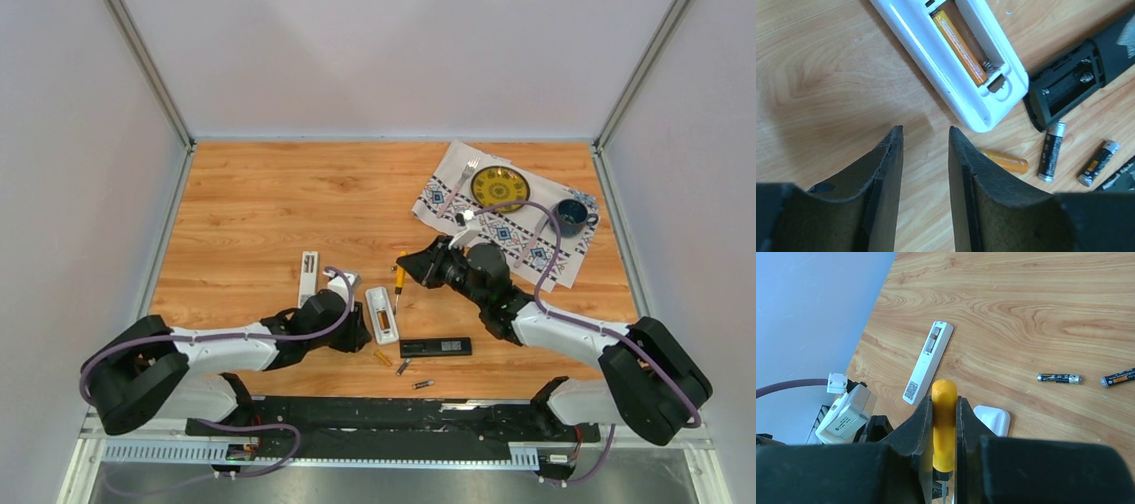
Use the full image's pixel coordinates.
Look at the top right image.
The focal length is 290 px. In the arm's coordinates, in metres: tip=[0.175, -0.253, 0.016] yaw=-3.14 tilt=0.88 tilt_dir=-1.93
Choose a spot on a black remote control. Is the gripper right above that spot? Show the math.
Black remote control: at (1100, 63)
Spot straight below the gripper: (917, 128)
Offset right in the image ≈ 0.130 m
Offset up in the image ≈ 0.040 m
Image right, in the arm's axes = (cos(yaw), sin(yaw)) = (cos(-3.14), sin(-3.14)) = (-1.000, -0.002)
Image up, in the arm's axes = (-sin(yaw), cos(yaw)) = (0.002, -1.000)
Move = offset right × image right + offset up × image up = 0.130 × (-1.000, -0.002) + 0.040 × (0.002, -1.000) = (-0.130, -0.040) m
Target = tip + move = (0.175, -0.253) + (-0.130, -0.040) = (0.045, -0.293) m
Length of the move = √((-0.130)² + (-0.040)²) = 0.136 m
Lined up (within 0.02 m)? 0.136 ≥ 0.02, so no
